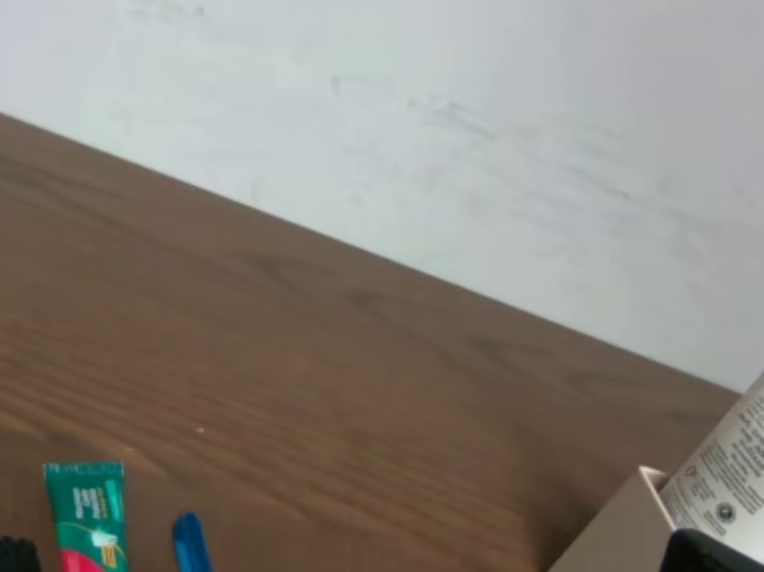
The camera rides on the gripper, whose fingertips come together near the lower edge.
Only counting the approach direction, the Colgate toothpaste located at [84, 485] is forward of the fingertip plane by 14.5 cm.
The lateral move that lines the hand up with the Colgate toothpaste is 10.8 cm left.
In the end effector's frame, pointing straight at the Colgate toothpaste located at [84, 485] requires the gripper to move down.
